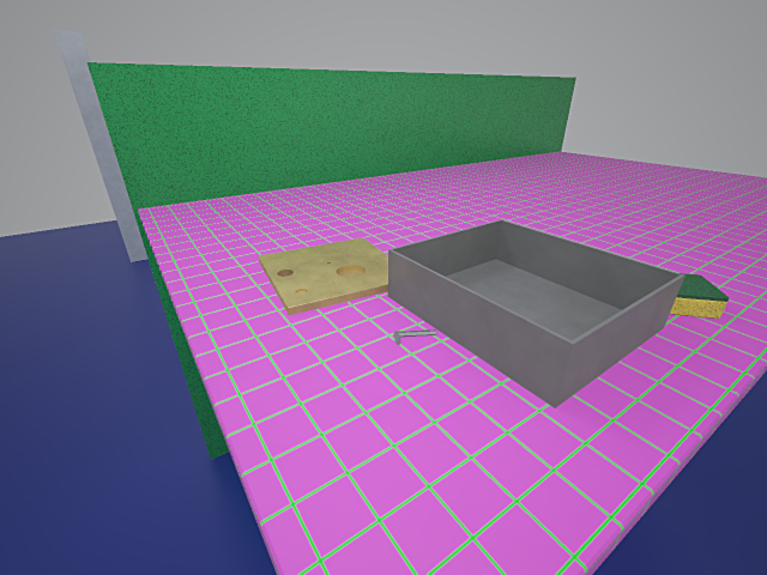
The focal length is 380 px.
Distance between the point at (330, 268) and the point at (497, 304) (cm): 31
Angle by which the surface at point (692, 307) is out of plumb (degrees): 1
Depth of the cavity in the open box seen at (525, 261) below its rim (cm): 7
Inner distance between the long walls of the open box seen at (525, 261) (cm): 23
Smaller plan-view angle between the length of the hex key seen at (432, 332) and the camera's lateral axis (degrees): 5
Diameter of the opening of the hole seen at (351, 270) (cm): 5
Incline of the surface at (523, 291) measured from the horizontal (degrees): 0
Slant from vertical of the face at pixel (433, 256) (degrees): 0
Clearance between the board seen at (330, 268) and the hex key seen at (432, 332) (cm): 10
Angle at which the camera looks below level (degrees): 27
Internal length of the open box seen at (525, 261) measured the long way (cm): 26
